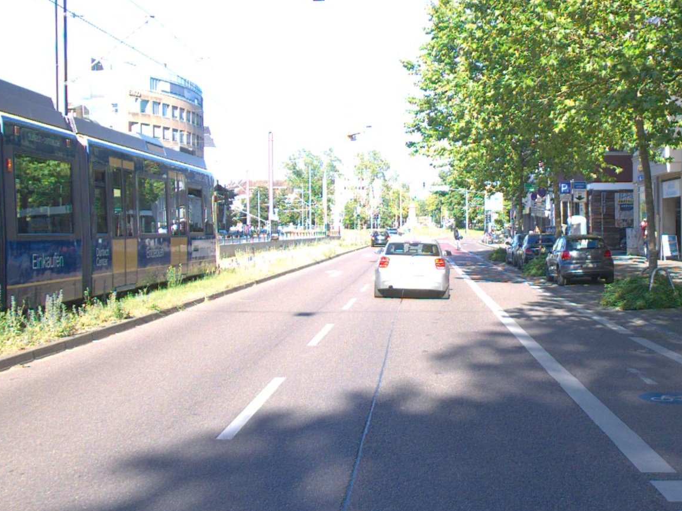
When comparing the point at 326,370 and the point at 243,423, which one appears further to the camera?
the point at 326,370

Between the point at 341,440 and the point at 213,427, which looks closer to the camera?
the point at 341,440

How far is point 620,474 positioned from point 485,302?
16102 mm

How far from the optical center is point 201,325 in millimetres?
16559

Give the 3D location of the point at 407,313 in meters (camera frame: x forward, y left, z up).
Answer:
(19.10, -1.35, -1.12)

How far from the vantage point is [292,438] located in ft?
24.8

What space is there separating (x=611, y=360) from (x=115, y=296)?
9411mm

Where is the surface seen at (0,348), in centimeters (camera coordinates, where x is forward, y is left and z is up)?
(1180, 401, -105)

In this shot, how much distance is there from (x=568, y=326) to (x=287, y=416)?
378 inches

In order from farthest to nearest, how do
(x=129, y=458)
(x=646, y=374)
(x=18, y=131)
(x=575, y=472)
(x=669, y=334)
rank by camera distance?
1. (x=669, y=334)
2. (x=18, y=131)
3. (x=646, y=374)
4. (x=129, y=458)
5. (x=575, y=472)

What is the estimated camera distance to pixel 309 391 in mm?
9602

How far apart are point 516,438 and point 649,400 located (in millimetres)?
2349

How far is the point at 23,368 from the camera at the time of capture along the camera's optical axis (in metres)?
11.2

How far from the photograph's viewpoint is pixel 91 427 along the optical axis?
7943mm

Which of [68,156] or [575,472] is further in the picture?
[68,156]

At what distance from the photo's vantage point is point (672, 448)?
23.2 ft

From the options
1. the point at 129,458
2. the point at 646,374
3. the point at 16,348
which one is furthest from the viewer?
the point at 16,348

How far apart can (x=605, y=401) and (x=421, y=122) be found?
27235mm

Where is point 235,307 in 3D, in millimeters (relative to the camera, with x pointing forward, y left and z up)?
(20164, 2179, -1024)

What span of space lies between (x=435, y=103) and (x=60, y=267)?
20.8m

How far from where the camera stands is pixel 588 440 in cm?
738

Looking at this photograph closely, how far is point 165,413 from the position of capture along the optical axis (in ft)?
28.1

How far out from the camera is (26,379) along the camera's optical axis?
10564mm
